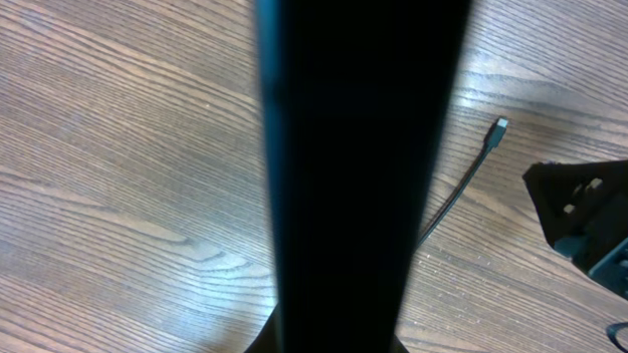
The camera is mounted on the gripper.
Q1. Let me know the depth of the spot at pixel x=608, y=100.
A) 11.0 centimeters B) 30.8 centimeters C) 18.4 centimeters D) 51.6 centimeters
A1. B)

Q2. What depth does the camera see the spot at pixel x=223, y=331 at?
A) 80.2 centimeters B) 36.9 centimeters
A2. B)

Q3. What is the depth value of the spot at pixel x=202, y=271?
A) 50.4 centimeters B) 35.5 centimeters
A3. B)

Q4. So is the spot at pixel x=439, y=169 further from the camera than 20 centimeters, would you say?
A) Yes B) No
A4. A)

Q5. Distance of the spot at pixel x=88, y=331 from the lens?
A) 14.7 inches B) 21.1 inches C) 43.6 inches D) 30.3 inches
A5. A)

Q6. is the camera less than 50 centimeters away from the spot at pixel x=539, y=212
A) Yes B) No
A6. A)

